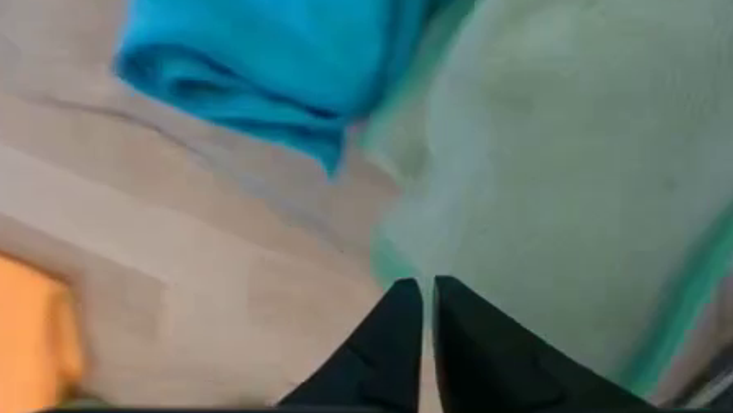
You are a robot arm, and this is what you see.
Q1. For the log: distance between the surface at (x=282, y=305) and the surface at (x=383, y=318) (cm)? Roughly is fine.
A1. 22 centimeters.

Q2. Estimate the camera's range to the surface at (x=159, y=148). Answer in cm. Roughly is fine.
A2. 28 centimeters.

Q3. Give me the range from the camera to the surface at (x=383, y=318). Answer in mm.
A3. 84 millimeters.

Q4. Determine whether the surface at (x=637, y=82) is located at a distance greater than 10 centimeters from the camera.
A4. Yes.

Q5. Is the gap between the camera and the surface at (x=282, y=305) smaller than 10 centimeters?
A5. No.

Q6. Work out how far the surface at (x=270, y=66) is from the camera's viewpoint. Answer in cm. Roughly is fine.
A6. 20 centimeters.

